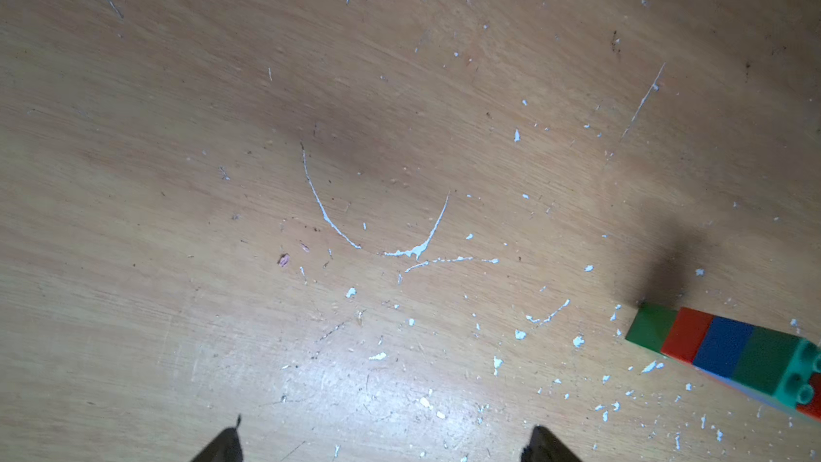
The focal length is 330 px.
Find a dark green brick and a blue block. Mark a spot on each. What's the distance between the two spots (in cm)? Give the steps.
Dark green brick: at (654, 321), depth ~ 24.3 cm
Blue block: at (728, 333), depth ~ 19.0 cm
Difference across the image ~ 0.4 cm
Depth difference = 24.3 - 19.0 = 5.3 cm
Straight-line distance = sqrt(difference across the image**2 + depth difference**2) = sqrt(0.4**2 + 5.3**2) = 5.3 cm
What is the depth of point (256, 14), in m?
0.187
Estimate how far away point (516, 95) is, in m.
0.219
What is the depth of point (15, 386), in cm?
18.8
